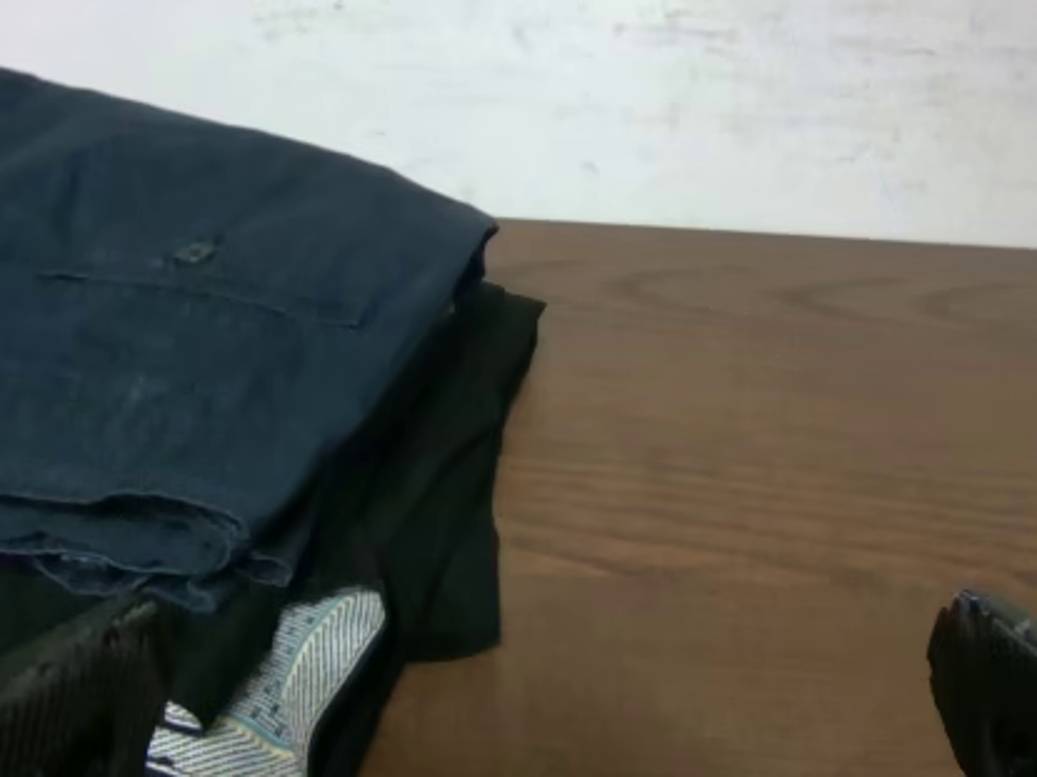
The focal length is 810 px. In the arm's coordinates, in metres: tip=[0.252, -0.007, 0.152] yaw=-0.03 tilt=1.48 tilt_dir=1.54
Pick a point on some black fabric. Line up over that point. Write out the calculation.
Black fabric: at (403, 513)
Spot straight below the gripper: below the picture
Gap right in the picture ≈ -0.044 m
Gap up in the picture ≈ 0.148 m
Picture right, in the arm's axes = (cos(yaw), sin(yaw)) = (cos(-0.03), sin(-0.03)) = (1.000, -0.030)
Picture up, in the arm's axes = (-sin(yaw), cos(yaw)) = (0.030, 1.000)
Move = gap right × picture right + gap up × picture up = -0.044 × (1.000, -0.030) + 0.148 × (0.030, 1.000) = (-0.040, 0.149) m
Target = tip + move = (0.252, -0.007) + (-0.040, 0.149) = (0.212, 0.142) m
Length of the move = √((-0.040)² + 0.149²) = 0.154 m
Lined up already (within 0.02 m)? 0.154 ≥ 0.02, so no
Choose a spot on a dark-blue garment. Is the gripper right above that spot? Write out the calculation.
Dark-blue garment: at (103, 298)
Spot straight below the gripper: below the picture
Gap right in the picture ≈ -0.149 m
Gap up in the picture ≈ 0.177 m
Picture right, in the arm's axes = (cos(yaw), sin(yaw)) = (cos(-0.03), sin(-0.03)) = (1.000, -0.030)
Picture up, in the arm's axes = (-sin(yaw), cos(yaw)) = (0.030, 1.000)
Move = gap right × picture right + gap up × picture up = -0.149 × (1.000, -0.030) + 0.177 × (0.030, 1.000) = (-0.144, 0.181) m
Target = tip + move = (0.252, -0.007) + (-0.144, 0.181) = (0.108, 0.174) m
Length of the move = √((-0.144)² + 0.181²) = 0.231 m
Lined up (within 0.02 m)? 0.231 ≥ 0.02, so no
